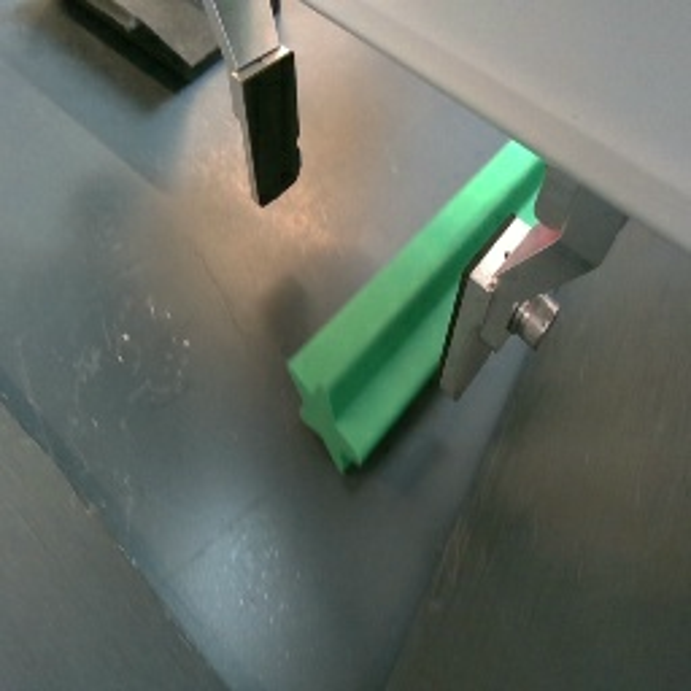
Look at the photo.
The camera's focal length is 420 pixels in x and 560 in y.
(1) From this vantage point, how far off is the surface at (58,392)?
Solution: 15.5 centimeters
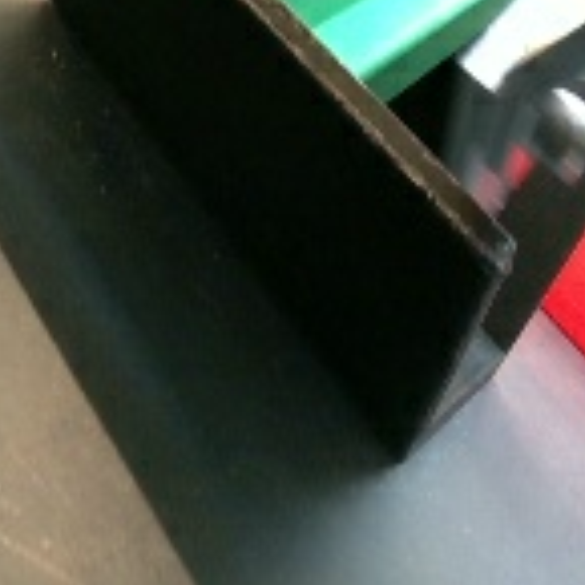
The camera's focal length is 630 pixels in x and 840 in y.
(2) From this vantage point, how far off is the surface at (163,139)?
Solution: 13.2 centimeters
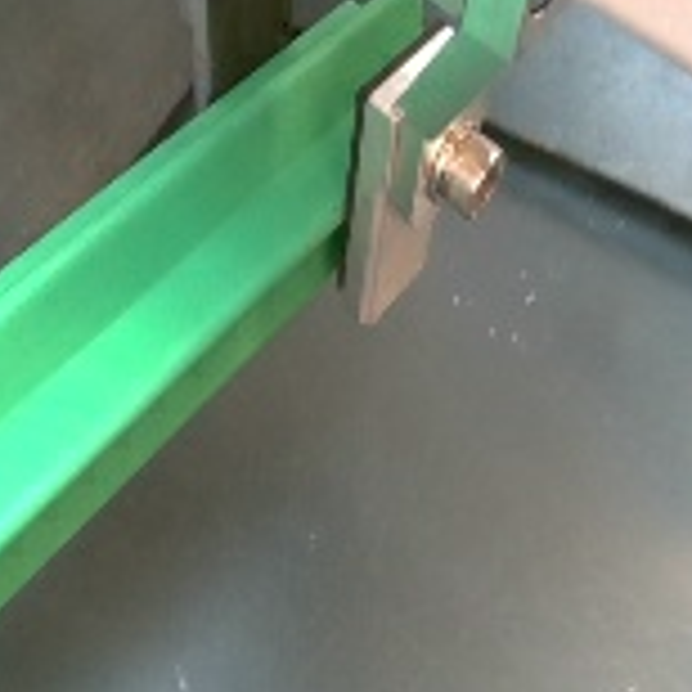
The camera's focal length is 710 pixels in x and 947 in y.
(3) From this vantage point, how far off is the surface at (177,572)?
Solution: 18.2 centimeters
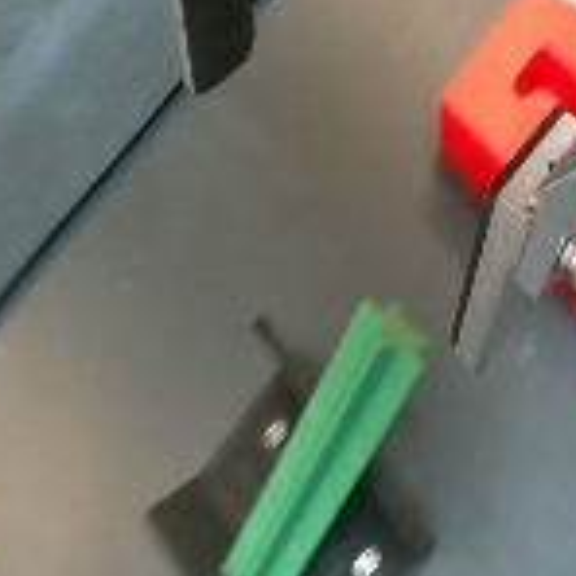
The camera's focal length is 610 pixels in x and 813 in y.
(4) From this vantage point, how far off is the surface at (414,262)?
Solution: 37.6 centimeters
